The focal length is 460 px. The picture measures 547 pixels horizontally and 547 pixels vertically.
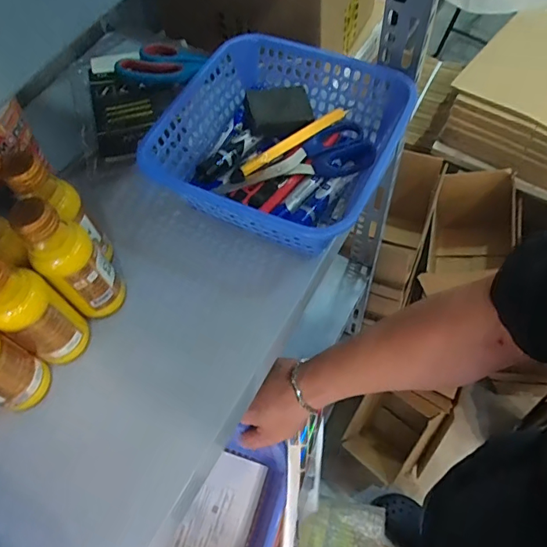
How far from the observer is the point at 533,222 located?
894mm

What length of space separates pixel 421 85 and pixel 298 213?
2.981ft

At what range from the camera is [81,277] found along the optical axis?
13.35 inches

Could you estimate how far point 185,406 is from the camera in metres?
0.374

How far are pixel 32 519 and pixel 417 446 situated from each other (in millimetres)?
1049

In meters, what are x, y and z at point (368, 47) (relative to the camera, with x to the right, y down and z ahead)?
(0.134, -0.319, 0.651)

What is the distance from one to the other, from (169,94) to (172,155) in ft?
0.420

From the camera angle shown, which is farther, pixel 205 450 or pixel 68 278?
pixel 205 450

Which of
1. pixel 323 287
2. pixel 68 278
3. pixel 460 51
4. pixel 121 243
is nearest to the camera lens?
pixel 68 278

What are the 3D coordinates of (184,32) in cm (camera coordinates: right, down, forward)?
(-12.3, -33.2, 63.5)

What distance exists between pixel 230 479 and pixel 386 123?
45.9cm

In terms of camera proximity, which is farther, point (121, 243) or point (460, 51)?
point (460, 51)

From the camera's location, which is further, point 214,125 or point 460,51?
point 460,51

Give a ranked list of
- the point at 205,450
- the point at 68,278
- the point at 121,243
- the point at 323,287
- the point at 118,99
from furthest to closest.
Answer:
the point at 323,287
the point at 118,99
the point at 121,243
the point at 205,450
the point at 68,278

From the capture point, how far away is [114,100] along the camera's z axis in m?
0.500

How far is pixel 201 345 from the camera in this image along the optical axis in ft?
1.268

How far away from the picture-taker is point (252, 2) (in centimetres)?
53.6

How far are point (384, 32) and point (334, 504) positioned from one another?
902 millimetres

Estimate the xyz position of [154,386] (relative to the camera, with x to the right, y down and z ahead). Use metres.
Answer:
(-0.097, 0.092, 0.377)

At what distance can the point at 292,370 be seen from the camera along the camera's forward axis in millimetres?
494

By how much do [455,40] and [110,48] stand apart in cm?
192.7

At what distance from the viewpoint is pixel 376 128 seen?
446mm

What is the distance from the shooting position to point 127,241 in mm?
426
